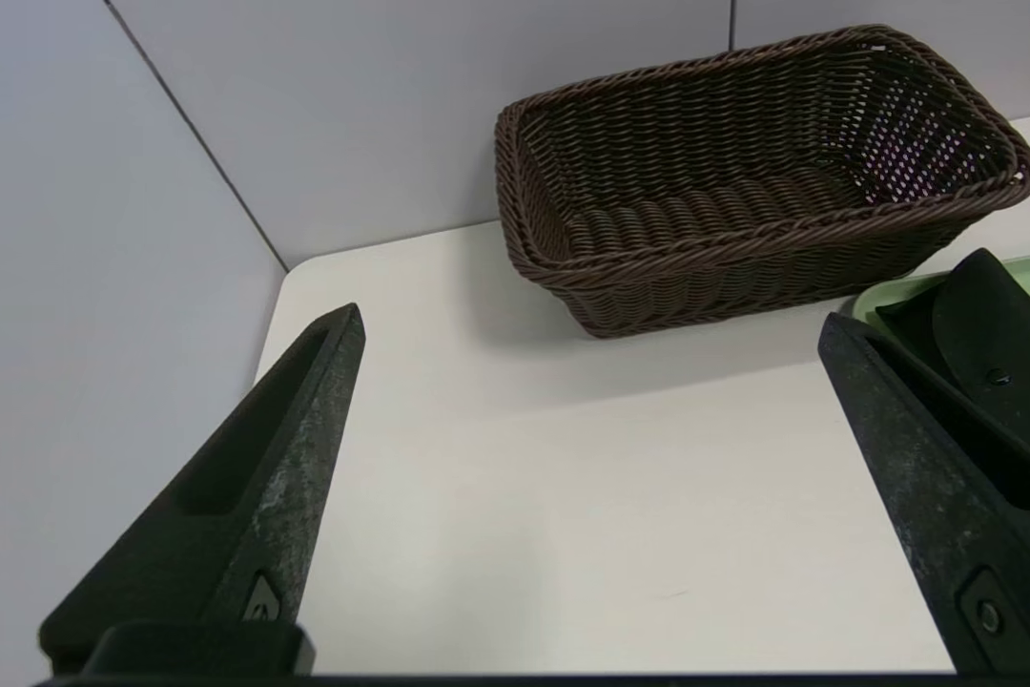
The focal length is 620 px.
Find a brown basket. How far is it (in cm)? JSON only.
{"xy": [740, 182], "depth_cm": 50.0}
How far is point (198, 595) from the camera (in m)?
0.063
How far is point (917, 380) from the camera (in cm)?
9.4
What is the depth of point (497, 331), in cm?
45.8
